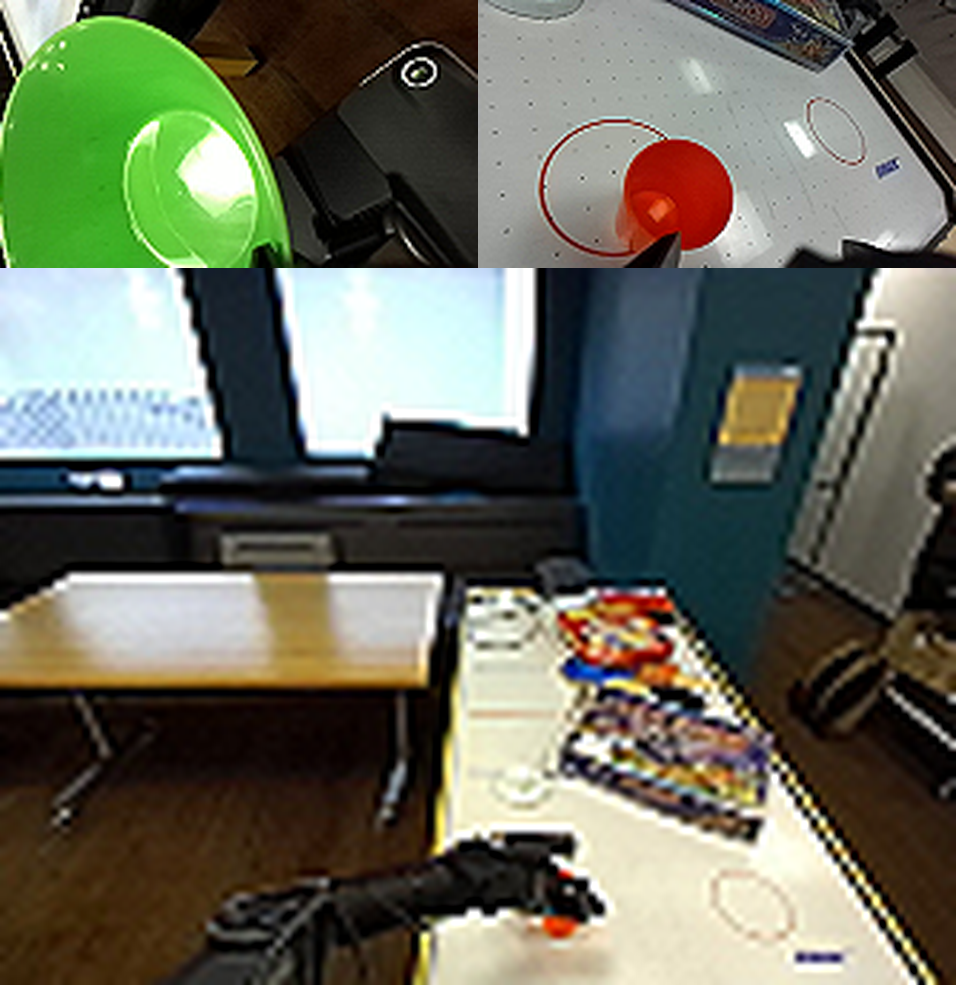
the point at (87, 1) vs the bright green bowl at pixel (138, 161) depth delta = 3.4 in
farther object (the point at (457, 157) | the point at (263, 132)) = The point at (263, 132)
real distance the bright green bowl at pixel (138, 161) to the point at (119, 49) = 3.0 in
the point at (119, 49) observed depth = 5.8 in
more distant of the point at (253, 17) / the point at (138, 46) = The point at (253, 17)
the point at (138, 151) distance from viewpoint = 7.5 in
